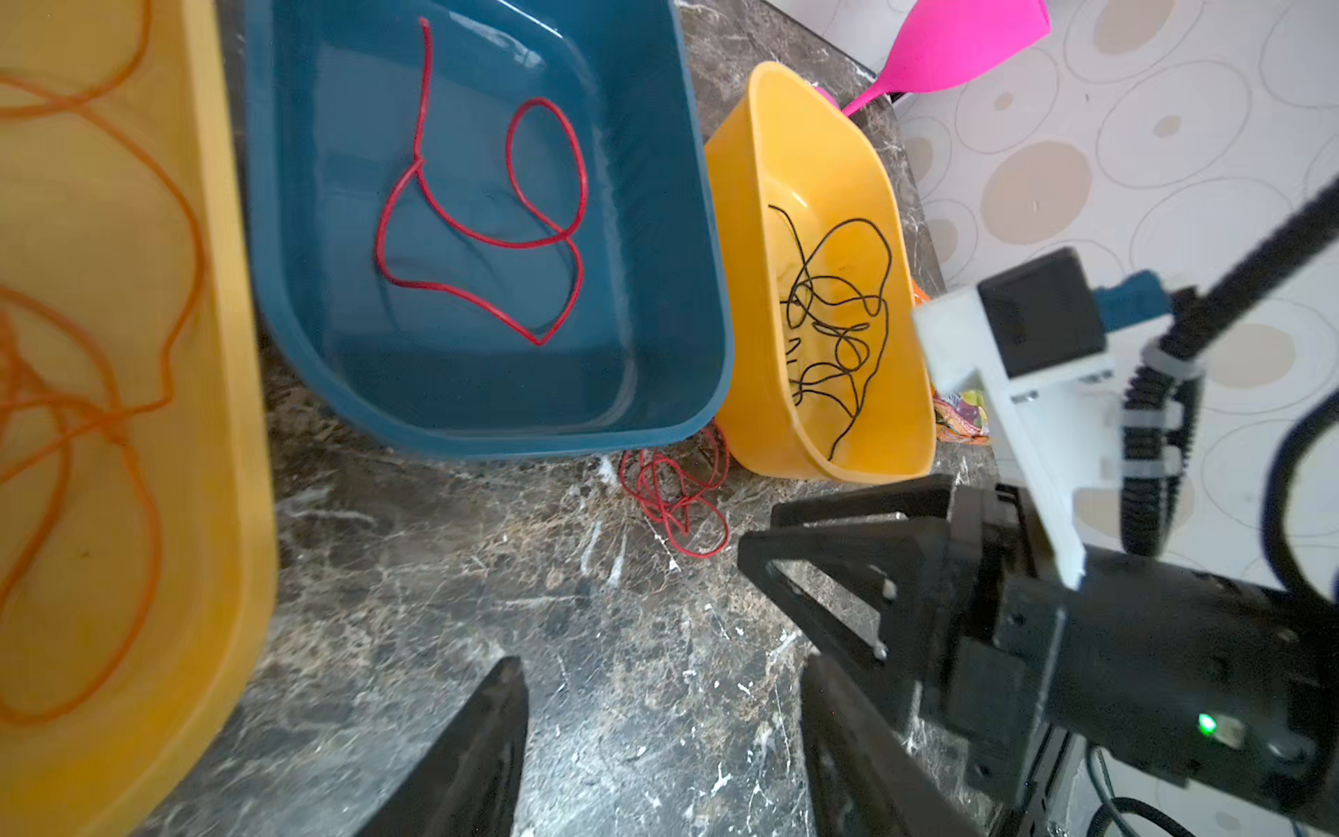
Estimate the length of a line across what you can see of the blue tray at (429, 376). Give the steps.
Real size ≈ 16.5 cm
Edge pixels: (250, 229), (714, 226)
Apparent size = √((714 − 250)² + (229 − 226)²) = 464 px
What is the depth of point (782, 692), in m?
0.275
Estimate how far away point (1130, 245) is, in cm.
49.7
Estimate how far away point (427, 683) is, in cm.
17.1
